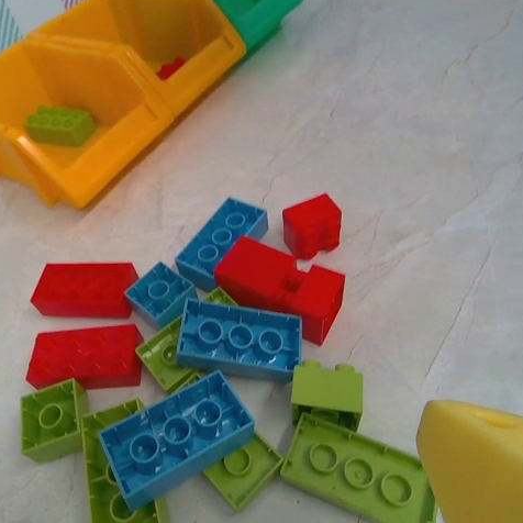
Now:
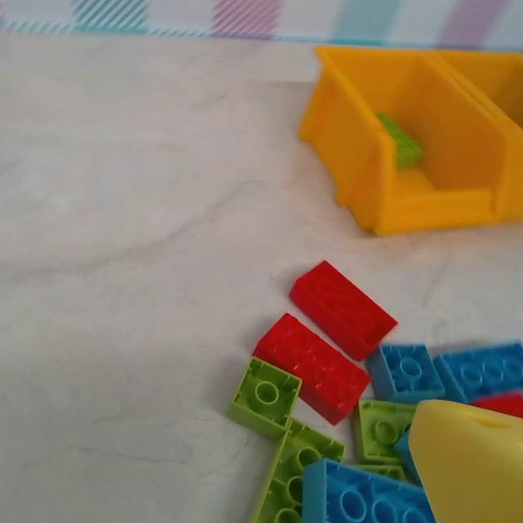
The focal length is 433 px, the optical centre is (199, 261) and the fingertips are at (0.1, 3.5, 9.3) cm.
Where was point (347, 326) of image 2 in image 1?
[95, 301]
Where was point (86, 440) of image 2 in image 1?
out of view
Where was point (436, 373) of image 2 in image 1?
[180, 275]
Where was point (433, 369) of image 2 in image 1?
[177, 274]
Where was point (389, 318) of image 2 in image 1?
[122, 265]
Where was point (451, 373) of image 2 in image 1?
[189, 265]
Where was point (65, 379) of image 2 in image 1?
out of view
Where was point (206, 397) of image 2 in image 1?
[20, 462]
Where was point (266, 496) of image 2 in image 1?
[91, 502]
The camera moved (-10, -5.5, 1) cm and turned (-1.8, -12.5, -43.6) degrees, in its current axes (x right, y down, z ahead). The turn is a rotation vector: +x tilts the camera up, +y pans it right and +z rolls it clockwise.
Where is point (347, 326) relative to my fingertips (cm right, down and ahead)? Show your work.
Match in image 1: (95, 301)
Lens distortion: small
Without the rotation = (95, 301) rotated by (1.8, 12.5, 43.6) degrees = (189, 241)
Shift in x = 189 − 347 = -158 px
Pixels from centre = 189 − 199 = -10 px
Depth = (focal length × move right − pixels from centre × move ahead) / shift = (433 × (-10) − (-10) × 1) / (-158) = (-4330 − (-10)) / (-158) = -4320 / (-158) = 27.3 cm
Right of the camera = (x − centre x) × depth / focal length = (347 − 199) × 27.3 / 433 = 9.3 cm
Down from the camera = (y − centre y) × depth / focal length = (326 − 261) × 27.3 / 433 = 4.1 cm
From the fingertips = (right, down, depth) − fingertips = (9.3, 4.1, 27.3) − (0.1, 3.5, 9.3) = (9.2, 0.6, 18.0) cm
Would closing now pinch that exact spot? no
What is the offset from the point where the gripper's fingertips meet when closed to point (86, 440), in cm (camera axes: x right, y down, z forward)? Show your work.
Match in image 1: out of view, so can't triangulate
Estimated depth ≈ 22.8 cm
Right of the camera = (x − centre x) × depth / focal length = (86 − 199) × 22.8 / 433 = -6.0 cm
Down from the camera = (y − centre y) × depth / focal length = (440 − 261) × 22.8 / 433 = 9.4 cm
From the fingertips = (right, down, depth) − fingertips = (-6.0, 9.4, 22.8) − (0.1, 3.5, 9.3) = (-6.1, 5.9, 13.5) cm
Would closing now pinch that exact spot? no
